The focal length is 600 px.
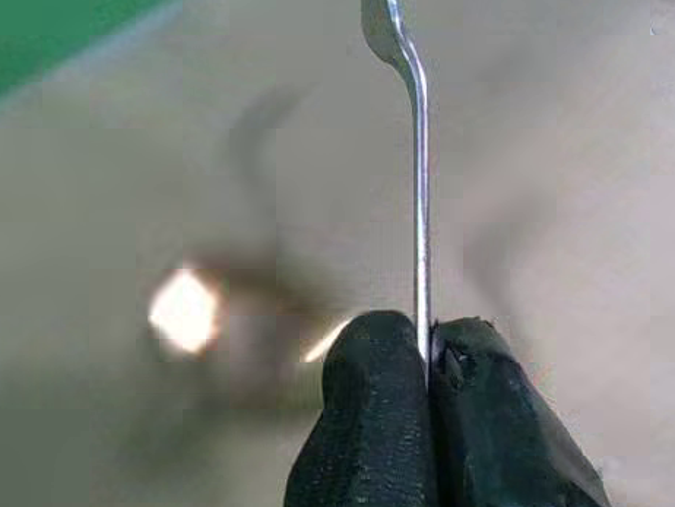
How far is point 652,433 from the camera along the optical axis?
13.8 cm

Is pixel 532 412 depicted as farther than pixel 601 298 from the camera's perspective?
No

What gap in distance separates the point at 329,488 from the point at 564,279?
0.439 ft

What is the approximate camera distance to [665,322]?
0.160 meters

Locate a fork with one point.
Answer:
(421, 193)

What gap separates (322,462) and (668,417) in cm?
11.6

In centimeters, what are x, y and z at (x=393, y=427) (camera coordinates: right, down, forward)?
(0.6, 2.0, 6.5)

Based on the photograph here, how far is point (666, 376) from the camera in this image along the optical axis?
149 mm

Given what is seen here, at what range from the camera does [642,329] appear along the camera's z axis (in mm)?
159

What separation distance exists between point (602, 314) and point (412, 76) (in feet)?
0.310

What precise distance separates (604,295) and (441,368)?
11.1 cm

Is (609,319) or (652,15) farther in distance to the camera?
(652,15)

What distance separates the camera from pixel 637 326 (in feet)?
0.525

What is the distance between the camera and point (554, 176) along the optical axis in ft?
0.666

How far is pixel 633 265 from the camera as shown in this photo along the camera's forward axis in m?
0.175

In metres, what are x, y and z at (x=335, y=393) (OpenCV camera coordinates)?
(0.000, 0.017, 0.073)

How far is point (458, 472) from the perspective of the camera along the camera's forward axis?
0.203 feet
